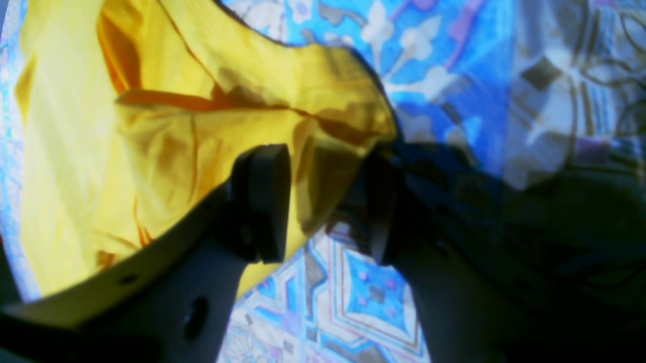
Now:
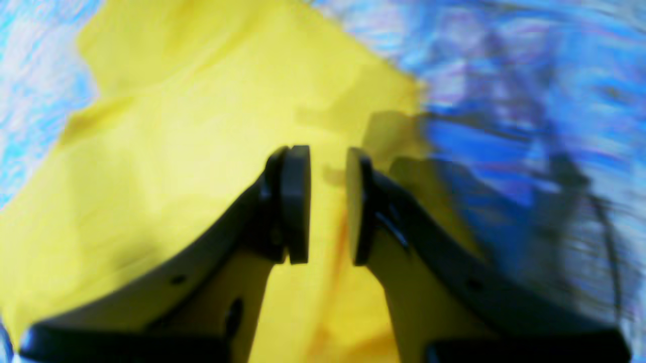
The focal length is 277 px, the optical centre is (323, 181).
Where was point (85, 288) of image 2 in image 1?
hidden
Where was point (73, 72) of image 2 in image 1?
[15, 115]
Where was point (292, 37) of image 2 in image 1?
out of view
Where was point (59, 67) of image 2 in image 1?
[8, 115]
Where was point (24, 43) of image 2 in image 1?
out of view
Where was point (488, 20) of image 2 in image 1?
out of view
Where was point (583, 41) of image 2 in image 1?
out of view
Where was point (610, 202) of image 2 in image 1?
out of view
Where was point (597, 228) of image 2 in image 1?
out of view
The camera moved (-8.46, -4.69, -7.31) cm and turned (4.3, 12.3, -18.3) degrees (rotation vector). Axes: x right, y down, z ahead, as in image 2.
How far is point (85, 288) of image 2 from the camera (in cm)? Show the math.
In image 1: hidden, so can't triangulate
Estimated depth ≈ 30.5 cm
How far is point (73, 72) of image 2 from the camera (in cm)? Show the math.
In image 1: (15, 115)
Lens distortion: too large to triangulate
Estimated depth ≈ 31.4 cm
